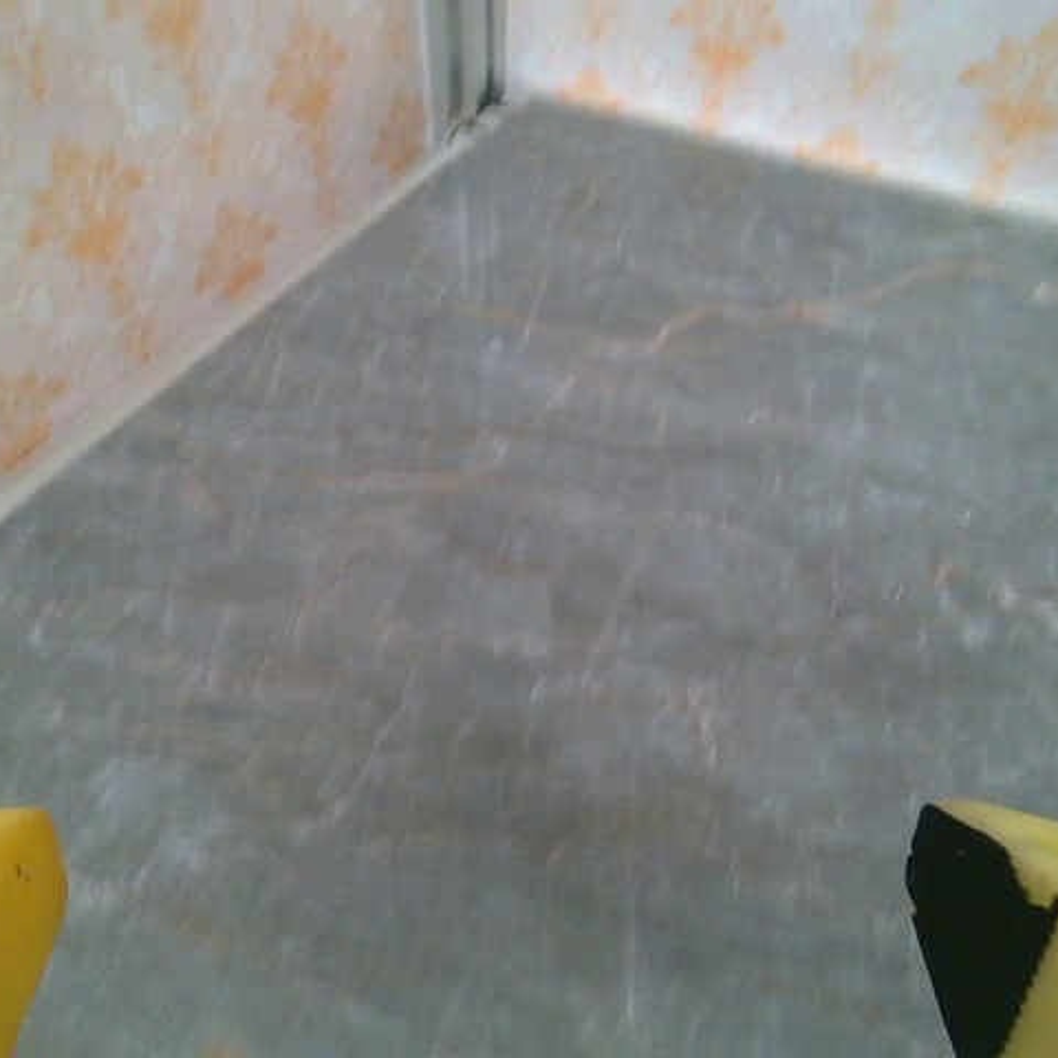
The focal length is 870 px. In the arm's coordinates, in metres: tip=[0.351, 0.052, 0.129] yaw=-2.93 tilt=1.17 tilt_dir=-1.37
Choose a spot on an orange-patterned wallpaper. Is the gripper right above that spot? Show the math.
Orange-patterned wallpaper: at (1028, 104)
Spot straight below the gripper: below the picture
Gap right in the picture ~ 0.249 m
Gap up in the picture ~ 0.364 m
Picture right, in the arm's axes = (cos(yaw), sin(yaw)) = (cos(-2.93), sin(-2.93)) = (-0.978, -0.210)
Picture up, in the arm's axes = (-sin(yaw), cos(yaw)) = (0.210, -0.978)
Move = gap right * picture right + gap up * picture up = 0.249 * (-0.978, -0.210) + 0.364 * (0.210, -0.978) = (-0.167, -0.408) m
Goal = tip + move = (0.351, 0.052) + (-0.167, -0.408) = (0.184, -0.356) m
Length of the move = sqrt((-0.167)**2 + (-0.408)**2) = 0.441 m
Lined up (within 0.02 m)? 0.441 >= 0.02, so no
